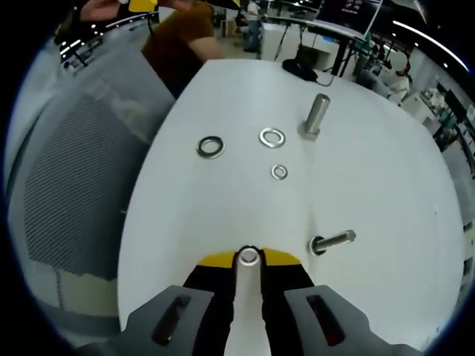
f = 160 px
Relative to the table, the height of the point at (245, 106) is 0 mm.
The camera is 150 mm above the table.
